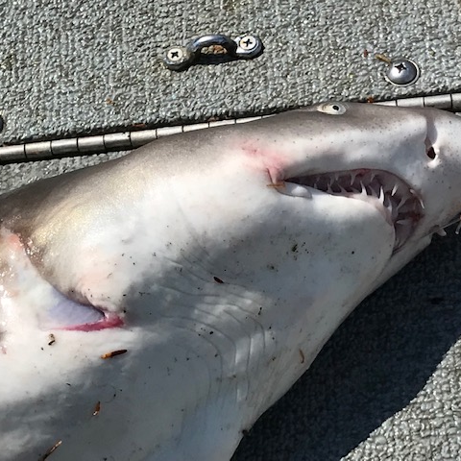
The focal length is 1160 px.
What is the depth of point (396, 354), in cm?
50.5
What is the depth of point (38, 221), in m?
0.44
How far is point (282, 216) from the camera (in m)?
0.44
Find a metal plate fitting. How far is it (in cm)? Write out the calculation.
Position in the image: (207, 41)
Endpoints: (164, 57), (261, 42)
Apparent size = √((261 - 164)² + (57 - 42)²) = 98 px
Physical size ≈ 5.0 cm
Distance from the camera = focal length · physical size / apparent size = 1160 · 5.0 / 98 = 59.2 cm
